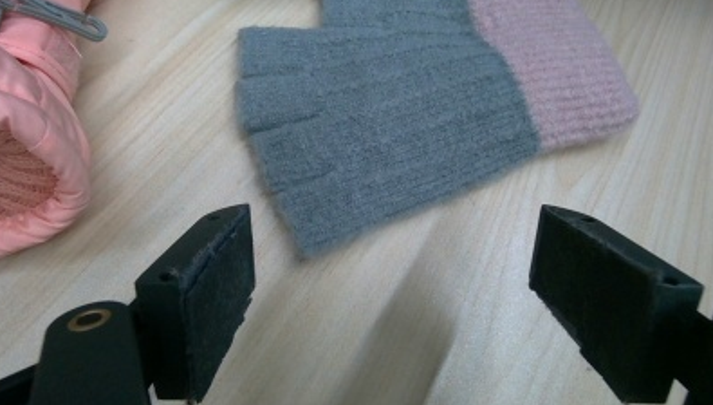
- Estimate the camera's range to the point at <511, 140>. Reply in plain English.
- The distance between the lens and the point at <511, 140> is 14.8cm.
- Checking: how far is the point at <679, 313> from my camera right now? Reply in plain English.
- The point at <679, 313> lies at roughly 6.0cm from the camera.
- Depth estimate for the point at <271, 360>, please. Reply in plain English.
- The point at <271, 360> appears at a camera distance of 11.1cm.
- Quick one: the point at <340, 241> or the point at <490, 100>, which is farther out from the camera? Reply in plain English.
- Depth comparison of the point at <490, 100> and the point at <340, 241>: the farther is the point at <490, 100>.
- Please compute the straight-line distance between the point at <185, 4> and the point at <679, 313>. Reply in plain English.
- From the point at <185, 4> to the point at <679, 313> it is 18.6cm.
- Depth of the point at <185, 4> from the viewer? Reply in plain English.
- The distance from the camera to the point at <185, 4> is 16.1cm.
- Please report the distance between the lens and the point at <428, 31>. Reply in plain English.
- Measured from the camera, the point at <428, 31> is 16.3cm away.
